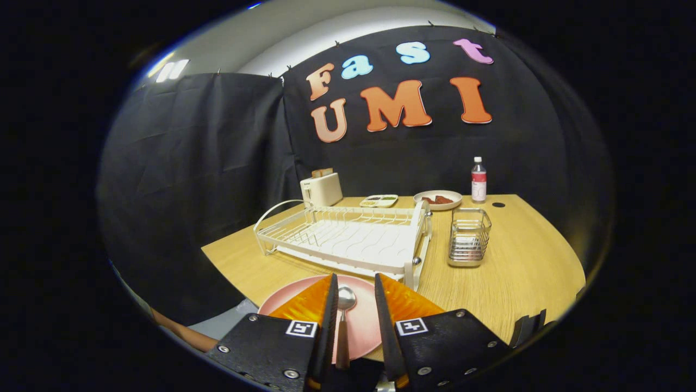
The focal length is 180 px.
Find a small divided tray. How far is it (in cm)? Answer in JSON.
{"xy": [379, 201], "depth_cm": 72.6}
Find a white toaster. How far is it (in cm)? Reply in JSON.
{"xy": [321, 189], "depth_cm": 72.8}
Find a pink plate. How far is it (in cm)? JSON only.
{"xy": [364, 325], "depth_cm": 18.2}
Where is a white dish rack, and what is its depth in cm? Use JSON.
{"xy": [348, 237], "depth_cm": 44.8}
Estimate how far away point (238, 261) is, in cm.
39.8
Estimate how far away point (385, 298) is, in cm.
9.8
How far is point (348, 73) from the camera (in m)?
0.772
